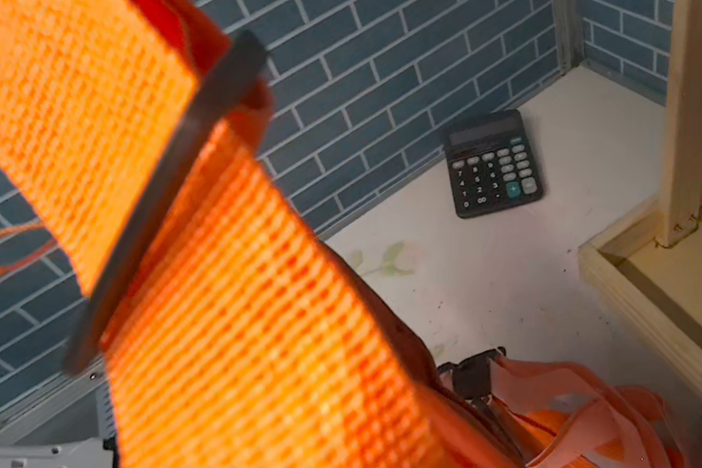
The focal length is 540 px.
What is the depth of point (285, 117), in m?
0.714
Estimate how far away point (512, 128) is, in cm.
76.5
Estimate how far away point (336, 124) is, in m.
0.758
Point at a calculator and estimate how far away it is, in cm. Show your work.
Pixel: (487, 152)
Edge pixels: (448, 173), (532, 152)
Span in pixels = √((532 - 448)² + (173 - 152)²) = 87 px
Actual span ≈ 11.8 cm
Distance = focal length · actual span / span in pixels = 540 · 11.8 / 87 = 73.2 cm
